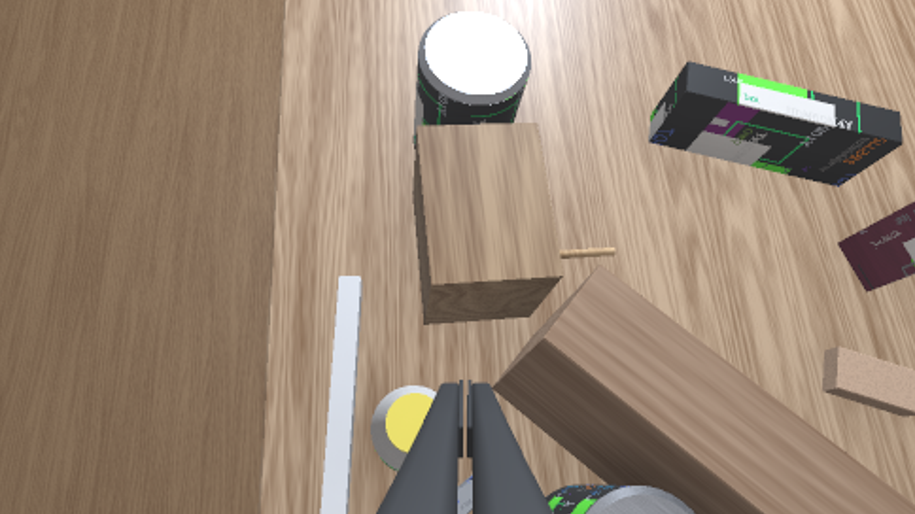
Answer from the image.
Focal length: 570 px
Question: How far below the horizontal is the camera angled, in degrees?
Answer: 68 deg.

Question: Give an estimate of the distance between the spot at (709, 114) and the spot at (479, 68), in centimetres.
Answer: 20 cm.

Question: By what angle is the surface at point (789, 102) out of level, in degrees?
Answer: 0 deg.

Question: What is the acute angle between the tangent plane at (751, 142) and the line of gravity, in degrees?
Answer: 0 deg.

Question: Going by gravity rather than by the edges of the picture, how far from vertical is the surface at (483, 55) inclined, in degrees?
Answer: 90 deg.

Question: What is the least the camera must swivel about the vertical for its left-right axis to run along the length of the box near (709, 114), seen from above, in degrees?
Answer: 11 deg.

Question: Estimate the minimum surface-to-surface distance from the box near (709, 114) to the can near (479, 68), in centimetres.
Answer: 13 cm.

